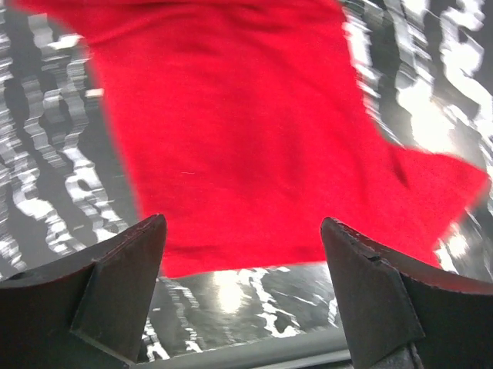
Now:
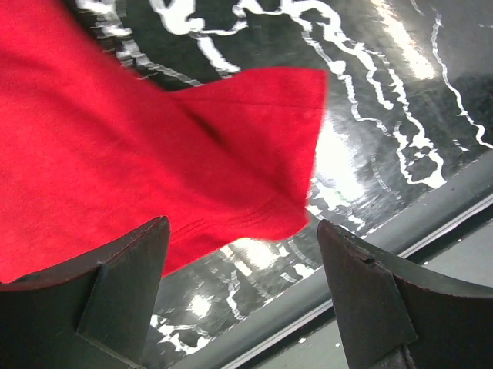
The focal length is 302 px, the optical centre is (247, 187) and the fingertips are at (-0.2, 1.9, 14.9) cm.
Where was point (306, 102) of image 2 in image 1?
[466, 187]
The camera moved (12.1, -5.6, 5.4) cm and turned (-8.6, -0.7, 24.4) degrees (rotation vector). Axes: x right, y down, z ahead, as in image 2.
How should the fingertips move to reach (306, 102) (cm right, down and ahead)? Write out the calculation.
Match in image 1: (466, 187)
Lens distortion: small
Without the rotation = (466, 187) rotated by (8.6, 0.7, -24.4) degrees = (449, 47)
Disparity in x = 449 - 306 = 143 px
Pixels from centre = 449 - 247 = 202 px
Depth = (focal length * move right - pixels from centre * move ahead) / disparity = (302 * 12.1 - 202 * 5.4) / 143 = (3654.2 - 1090.8) / 143 = 2563.4 / 143 = 17.9 cm
Right of the camera = (x - centre x) * depth / focal length = (306 - 247) * 17.9 / 302 = 3.5 cm
Down from the camera = (y - centre y) * depth / focal length = (102 - 187) * 17.9 / 302 = -5.0 cm
Offset = (right, down, depth) - fingertips = (3.5, -5.0, 17.9) - (-0.2, 1.9, 14.9) = (3.7, -6.9, 3.0) cm
Between the fingers? no
